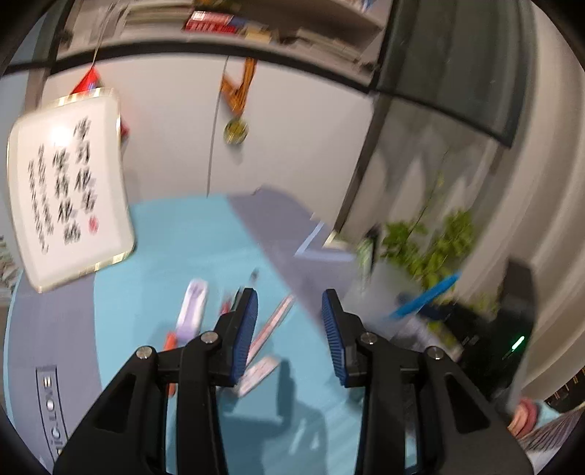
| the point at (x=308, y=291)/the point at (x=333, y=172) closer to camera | the point at (x=308, y=291) |
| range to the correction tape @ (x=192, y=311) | 20.8cm |
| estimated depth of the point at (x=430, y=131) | 57.9cm |
